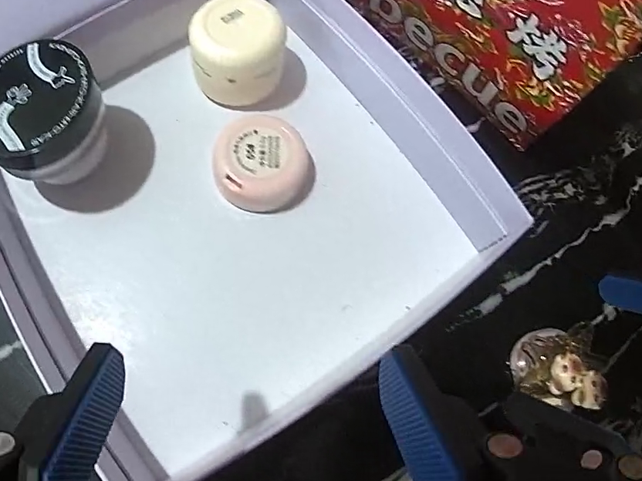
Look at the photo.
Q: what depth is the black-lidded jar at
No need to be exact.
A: Looks like 0.20 meters.
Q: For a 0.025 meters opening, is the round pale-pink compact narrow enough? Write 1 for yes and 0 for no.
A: 0
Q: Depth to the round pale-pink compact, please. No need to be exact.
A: Somewhere near 0.24 meters.
